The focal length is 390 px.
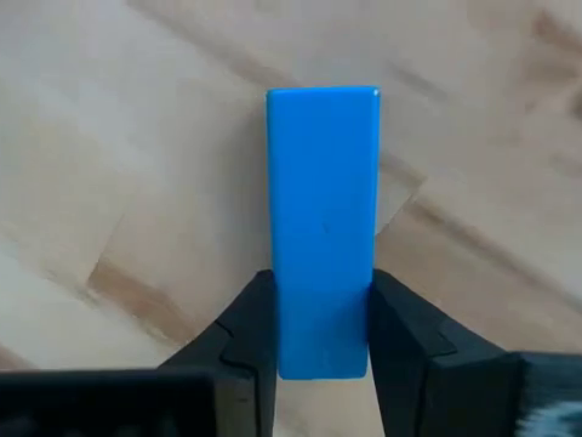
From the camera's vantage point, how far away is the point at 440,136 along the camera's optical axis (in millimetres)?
99

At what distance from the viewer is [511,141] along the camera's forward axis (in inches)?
3.85

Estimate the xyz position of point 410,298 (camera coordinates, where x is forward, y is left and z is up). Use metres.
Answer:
(0.087, -0.026, -0.017)

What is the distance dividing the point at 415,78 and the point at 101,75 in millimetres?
81

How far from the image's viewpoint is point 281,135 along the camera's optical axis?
8.2 cm

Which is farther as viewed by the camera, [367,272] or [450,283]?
[450,283]

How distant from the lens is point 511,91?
94mm

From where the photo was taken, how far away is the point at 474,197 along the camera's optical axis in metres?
0.103

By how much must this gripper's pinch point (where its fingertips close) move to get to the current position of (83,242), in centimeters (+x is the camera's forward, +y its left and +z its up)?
(0.9, 7.1, 1.2)

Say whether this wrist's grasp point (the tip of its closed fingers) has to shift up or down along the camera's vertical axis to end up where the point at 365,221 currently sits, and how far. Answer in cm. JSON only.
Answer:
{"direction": "up", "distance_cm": 1.8}

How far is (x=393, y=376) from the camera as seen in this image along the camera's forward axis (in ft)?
0.245

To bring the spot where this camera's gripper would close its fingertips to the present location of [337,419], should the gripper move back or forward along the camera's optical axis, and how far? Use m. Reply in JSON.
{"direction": "forward", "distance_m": 0.018}

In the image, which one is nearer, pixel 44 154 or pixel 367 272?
pixel 367 272

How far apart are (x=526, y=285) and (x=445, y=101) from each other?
55 mm

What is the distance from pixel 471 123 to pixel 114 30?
93 mm

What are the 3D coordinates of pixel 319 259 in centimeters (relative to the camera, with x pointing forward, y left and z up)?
(8.8, -0.6, -0.9)

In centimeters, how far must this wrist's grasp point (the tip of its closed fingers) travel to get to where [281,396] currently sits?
4.4

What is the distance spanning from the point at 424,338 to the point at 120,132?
0.299ft

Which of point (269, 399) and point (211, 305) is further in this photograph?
point (211, 305)

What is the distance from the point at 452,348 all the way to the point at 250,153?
67 millimetres

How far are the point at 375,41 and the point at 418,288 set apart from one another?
6.6 centimetres

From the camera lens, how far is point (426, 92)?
3.80 inches

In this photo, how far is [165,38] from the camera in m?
0.098

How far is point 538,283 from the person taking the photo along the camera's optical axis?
0.108 metres

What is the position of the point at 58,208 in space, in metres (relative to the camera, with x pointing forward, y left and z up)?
(0.116, 0.070, 0.003)
